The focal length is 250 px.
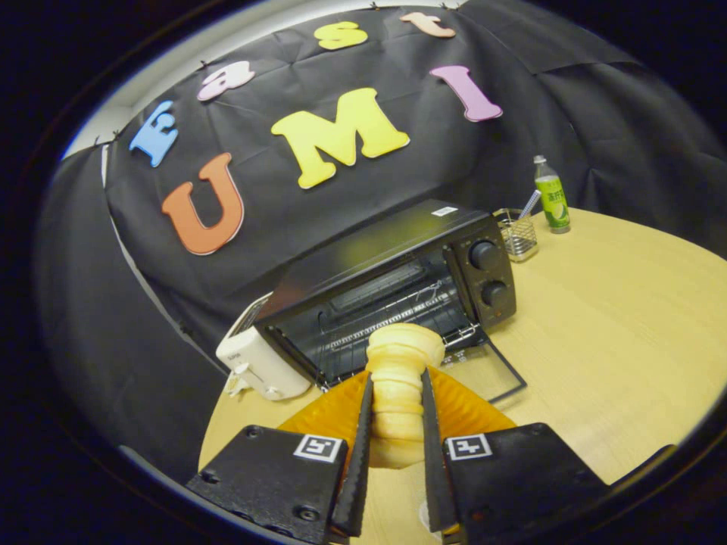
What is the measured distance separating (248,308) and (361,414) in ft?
1.488

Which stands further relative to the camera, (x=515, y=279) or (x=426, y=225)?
(x=515, y=279)

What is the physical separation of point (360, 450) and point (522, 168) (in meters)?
0.874

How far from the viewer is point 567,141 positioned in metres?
0.539

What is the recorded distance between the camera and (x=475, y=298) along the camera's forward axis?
10.54 inches

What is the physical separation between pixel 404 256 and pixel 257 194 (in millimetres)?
571

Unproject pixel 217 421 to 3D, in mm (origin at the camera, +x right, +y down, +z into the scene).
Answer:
(-372, 394, 408)

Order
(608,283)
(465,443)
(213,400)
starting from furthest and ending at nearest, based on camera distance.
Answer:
(213,400)
(608,283)
(465,443)

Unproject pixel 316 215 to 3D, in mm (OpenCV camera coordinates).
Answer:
(-131, -177, 650)

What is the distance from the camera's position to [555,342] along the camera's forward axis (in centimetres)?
23.2

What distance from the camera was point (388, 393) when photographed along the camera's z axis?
11.3 cm

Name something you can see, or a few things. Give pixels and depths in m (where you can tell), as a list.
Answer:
- toaster oven (393, 292): 0.483 m
- orange plate (464, 409): 0.084 m
- pale ridged food (399, 385): 0.118 m
- table (627, 325)

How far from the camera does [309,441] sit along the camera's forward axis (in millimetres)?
62

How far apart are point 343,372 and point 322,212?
1.574 feet

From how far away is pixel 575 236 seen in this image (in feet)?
1.267

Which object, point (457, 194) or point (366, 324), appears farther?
point (457, 194)

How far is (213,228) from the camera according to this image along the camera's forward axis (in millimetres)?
652

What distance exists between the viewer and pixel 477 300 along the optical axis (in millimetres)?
269
